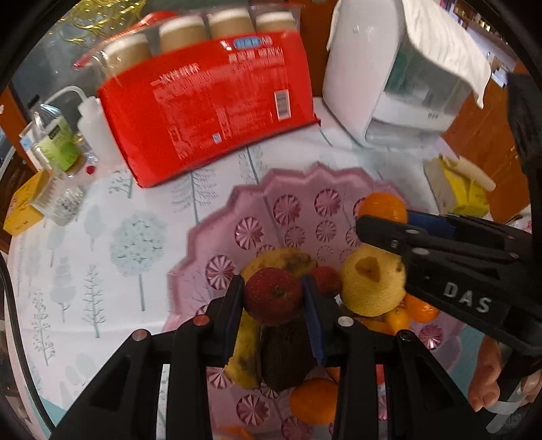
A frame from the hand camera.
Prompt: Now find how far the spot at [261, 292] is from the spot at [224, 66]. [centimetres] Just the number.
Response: 23.3

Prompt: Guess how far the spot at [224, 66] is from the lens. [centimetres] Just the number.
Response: 17.8

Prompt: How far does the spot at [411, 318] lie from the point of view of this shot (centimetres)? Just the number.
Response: 15.0

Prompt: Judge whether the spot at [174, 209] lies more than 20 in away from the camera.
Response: no

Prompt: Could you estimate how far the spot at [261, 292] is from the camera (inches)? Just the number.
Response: 4.0

